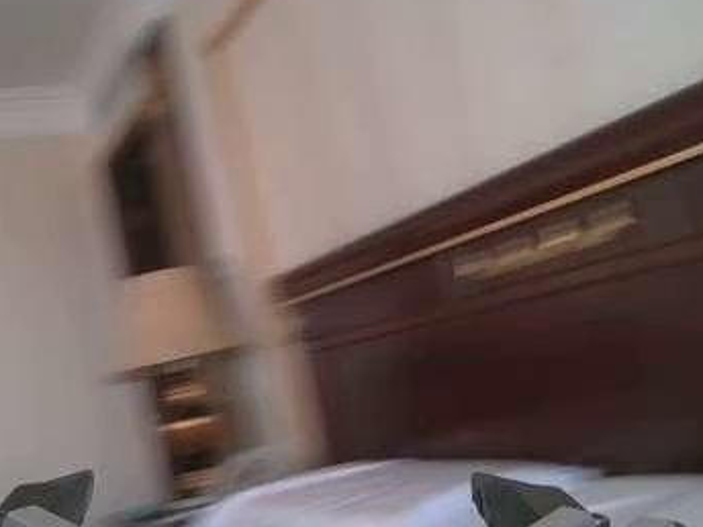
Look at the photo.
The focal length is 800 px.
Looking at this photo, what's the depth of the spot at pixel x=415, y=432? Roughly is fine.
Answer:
180 cm
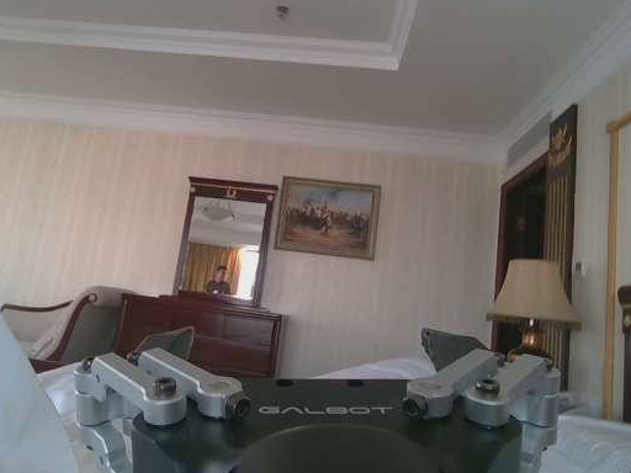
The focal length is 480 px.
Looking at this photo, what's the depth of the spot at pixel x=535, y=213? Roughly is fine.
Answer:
349 cm
